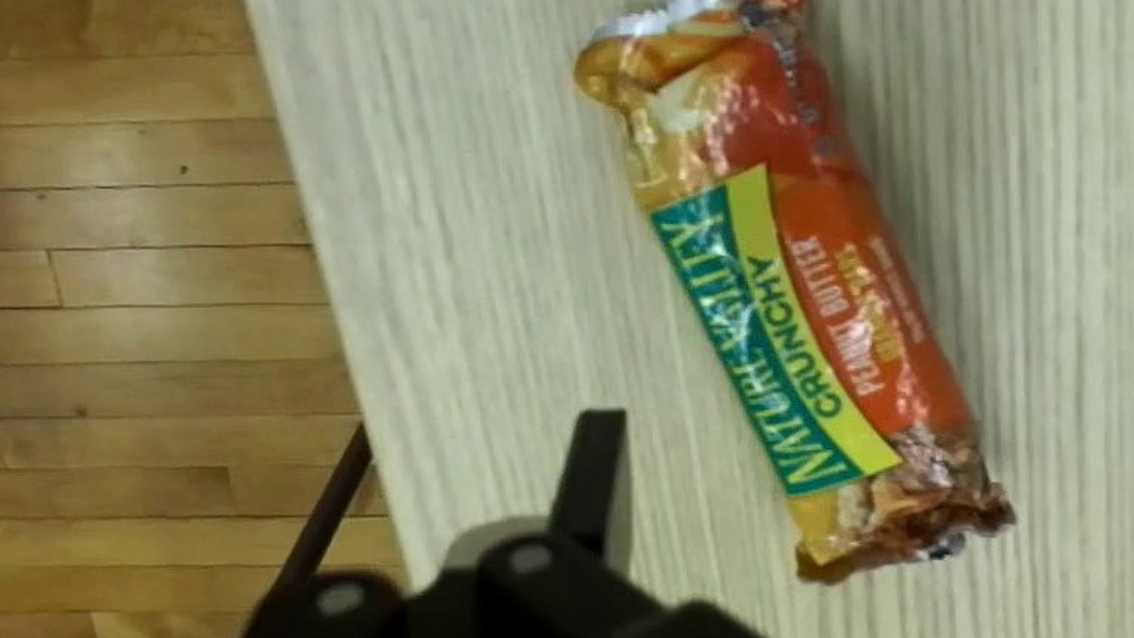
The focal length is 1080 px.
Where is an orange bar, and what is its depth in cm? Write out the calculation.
Position in the image: (806, 308)
Edges: (698, 315), (893, 240)
Span in pixels = √((893 − 698)² + (315 − 240)²) = 209 px
Physical span ≈ 4.0 cm
Distance from the camera = focal length × physical span ÷ span in pixels = 1080 × 4.0 ÷ 209 = 20.7 cm
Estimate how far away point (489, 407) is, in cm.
24.5
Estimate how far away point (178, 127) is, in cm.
107.8
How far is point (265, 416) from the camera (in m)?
1.199
